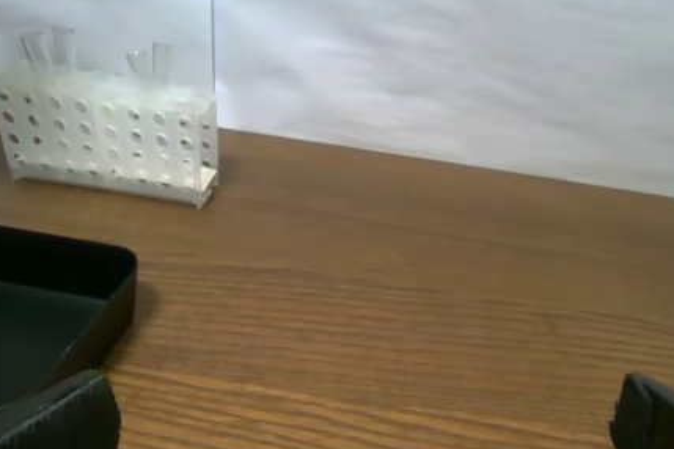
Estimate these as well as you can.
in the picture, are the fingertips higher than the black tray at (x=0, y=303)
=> No.
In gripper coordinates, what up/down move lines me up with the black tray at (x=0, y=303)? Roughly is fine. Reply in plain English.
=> The up/down move of the end effector in its own frame that lines it up with the black tray at (x=0, y=303) is 117 mm down.
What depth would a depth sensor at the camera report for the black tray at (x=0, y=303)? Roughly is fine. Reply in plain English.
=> From where the picture was taken, the black tray is about 334 mm away.
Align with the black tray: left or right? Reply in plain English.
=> To center on the black tray, the arm must translate left.
